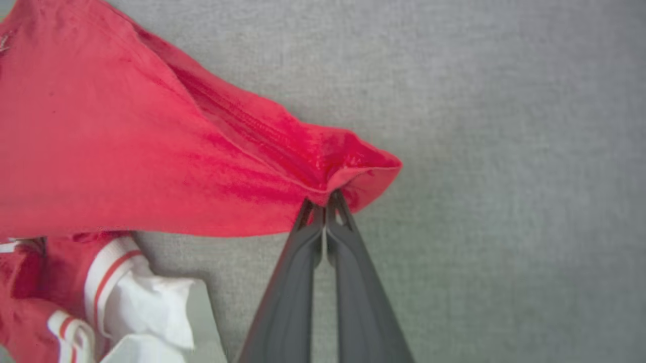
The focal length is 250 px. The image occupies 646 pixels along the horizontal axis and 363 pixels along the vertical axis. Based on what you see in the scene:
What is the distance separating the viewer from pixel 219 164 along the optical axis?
12.9 centimetres

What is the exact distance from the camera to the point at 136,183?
13.6 cm

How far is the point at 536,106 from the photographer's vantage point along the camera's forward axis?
119mm

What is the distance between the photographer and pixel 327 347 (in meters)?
0.13

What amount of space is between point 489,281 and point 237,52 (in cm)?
18.3

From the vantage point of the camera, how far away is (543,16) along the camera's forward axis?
0.406 ft

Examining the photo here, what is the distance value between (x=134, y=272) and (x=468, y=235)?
0.17 m

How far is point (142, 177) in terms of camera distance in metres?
0.14

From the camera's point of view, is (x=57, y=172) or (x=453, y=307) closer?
(x=453, y=307)

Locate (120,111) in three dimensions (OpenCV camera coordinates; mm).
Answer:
(-122, -41, 145)

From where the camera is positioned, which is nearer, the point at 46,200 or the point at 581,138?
the point at 581,138

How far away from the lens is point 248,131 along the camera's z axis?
0.426 feet

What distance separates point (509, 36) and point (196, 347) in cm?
22.4

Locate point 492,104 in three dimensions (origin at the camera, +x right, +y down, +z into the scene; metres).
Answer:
(0.086, -0.038, 0.122)

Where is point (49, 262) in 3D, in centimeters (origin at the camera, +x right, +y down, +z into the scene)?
(-15.6, 4.8, 13.3)

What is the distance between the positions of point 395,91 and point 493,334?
0.13m

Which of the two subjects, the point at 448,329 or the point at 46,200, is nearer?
the point at 448,329

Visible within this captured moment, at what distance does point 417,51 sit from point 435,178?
0.225 ft

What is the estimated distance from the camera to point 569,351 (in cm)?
10.6

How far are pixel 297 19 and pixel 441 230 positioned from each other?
142 mm

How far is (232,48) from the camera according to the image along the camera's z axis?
14.8 cm
